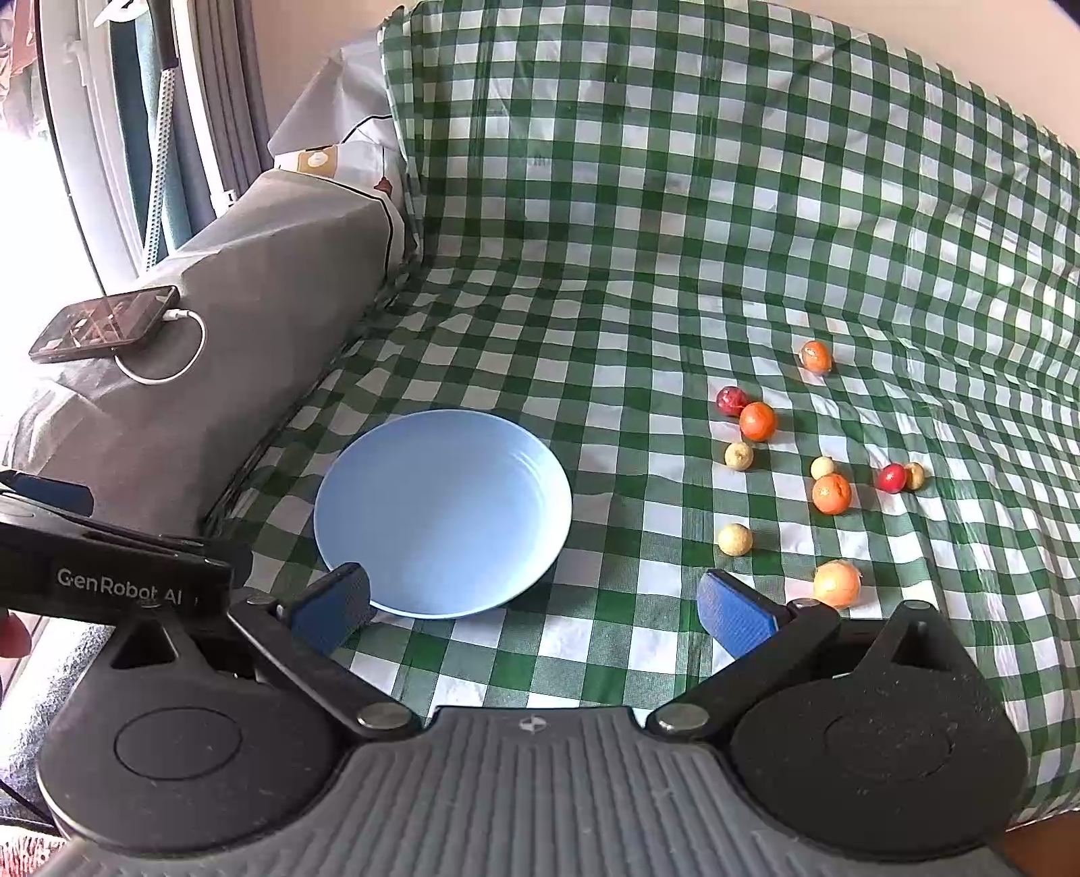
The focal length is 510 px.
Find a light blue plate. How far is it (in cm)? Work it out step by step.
Position in the image: (451, 506)
Opposite edges: (314, 514), (570, 514)
Size in pixels = 570 - 314 = 256 px
True size ≈ 19.4 cm
Depth = focal length × true size / size in pixels = 510 × 19.4 / 256 = 38.6 cm
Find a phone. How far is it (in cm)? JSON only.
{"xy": [110, 324], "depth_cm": 28.9}
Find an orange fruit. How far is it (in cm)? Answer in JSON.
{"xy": [759, 418], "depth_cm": 44.2}
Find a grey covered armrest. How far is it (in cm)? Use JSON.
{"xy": [279, 278], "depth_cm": 40.7}
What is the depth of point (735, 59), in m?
0.45
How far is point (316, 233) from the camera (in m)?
0.44
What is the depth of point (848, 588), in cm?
31.2
